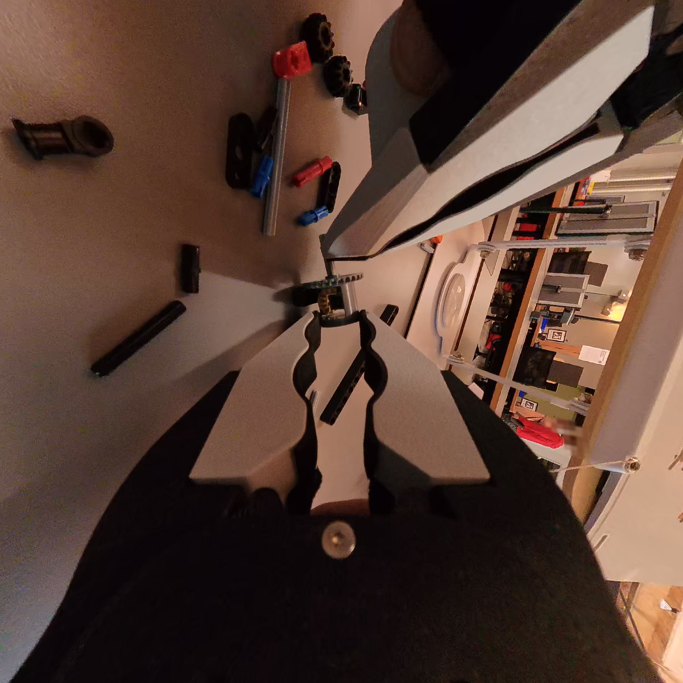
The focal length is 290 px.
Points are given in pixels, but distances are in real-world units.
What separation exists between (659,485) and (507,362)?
139.1 centimetres

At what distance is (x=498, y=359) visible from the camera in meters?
1.699

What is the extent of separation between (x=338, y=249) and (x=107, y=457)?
11.0 cm

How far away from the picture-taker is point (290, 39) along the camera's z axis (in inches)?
4.21

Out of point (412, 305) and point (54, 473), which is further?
point (412, 305)

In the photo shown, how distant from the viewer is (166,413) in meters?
0.106

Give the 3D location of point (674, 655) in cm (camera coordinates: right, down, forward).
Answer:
(424.5, 400.1, 364.8)

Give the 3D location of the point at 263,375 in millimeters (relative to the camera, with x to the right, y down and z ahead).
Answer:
(-25, 11, 91)

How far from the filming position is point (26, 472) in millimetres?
79

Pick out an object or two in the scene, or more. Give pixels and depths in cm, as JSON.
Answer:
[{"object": "black rod", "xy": [138, 338], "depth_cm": 8.8}, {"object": "red bush", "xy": [292, 61], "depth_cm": 10.4}]

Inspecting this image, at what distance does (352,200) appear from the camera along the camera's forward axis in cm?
9.9

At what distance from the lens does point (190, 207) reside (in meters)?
0.095

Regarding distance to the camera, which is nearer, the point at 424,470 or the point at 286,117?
the point at 424,470

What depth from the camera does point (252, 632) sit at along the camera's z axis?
4.0cm

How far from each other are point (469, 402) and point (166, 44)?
0.430 feet

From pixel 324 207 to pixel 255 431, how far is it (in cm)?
10.8

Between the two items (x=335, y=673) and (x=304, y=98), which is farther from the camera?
(x=304, y=98)

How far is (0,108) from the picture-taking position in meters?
0.060
